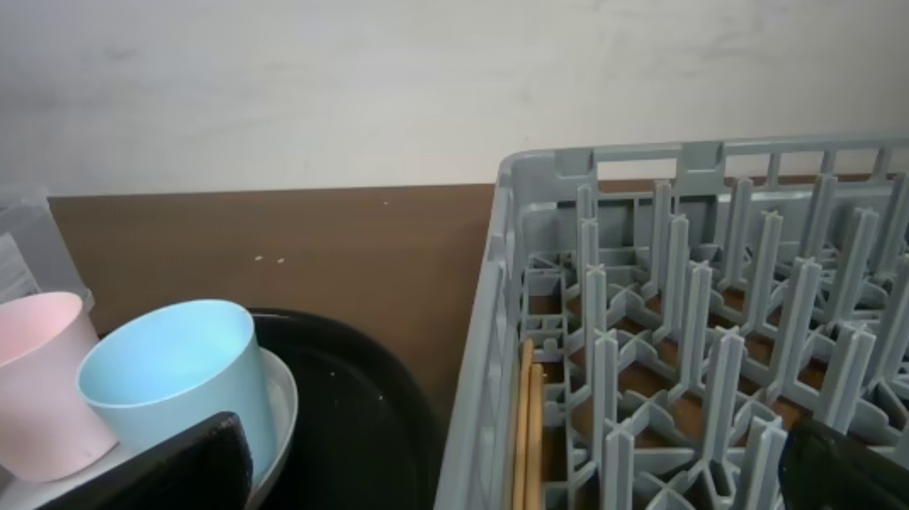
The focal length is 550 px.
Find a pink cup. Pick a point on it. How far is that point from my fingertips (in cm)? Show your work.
Where the fingertips would meet: at (505, 444), depth ≈ 9.5 cm
Pink cup: at (38, 429), depth ≈ 27.4 cm
Forward = object depth - fingertip depth = 27.4 - 9.5 = 17.9 cm
Right of the fingertips ≈ -23.5 cm
Down from the fingertips ≈ 5.9 cm
Distance = √(forward² + right² + down²) = √(17.9² + (-23.5)² + 5.9²) = 30.1 cm
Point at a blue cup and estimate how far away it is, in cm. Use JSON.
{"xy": [174, 371], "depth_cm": 28.5}
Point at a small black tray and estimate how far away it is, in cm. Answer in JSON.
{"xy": [354, 490], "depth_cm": 28.7}
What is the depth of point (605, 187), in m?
0.595
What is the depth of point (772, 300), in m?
0.375
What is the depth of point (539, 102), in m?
0.588
